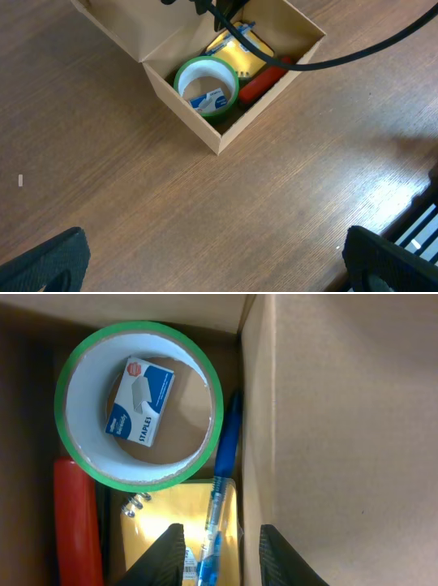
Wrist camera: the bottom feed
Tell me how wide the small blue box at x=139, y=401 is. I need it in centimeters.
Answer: approximately 3.1 cm
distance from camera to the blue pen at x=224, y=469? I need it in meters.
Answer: approximately 0.170 m
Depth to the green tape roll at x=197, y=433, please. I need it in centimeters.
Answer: approximately 18.9 cm
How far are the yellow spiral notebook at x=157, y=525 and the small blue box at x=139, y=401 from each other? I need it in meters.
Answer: approximately 0.083 m
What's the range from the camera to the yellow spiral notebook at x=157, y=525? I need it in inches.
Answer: approximately 6.9 in
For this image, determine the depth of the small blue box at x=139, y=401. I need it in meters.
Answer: approximately 0.171 m
